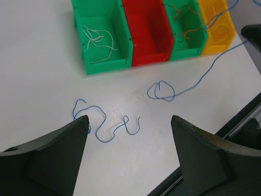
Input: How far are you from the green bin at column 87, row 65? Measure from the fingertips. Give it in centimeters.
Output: 26.9 cm.
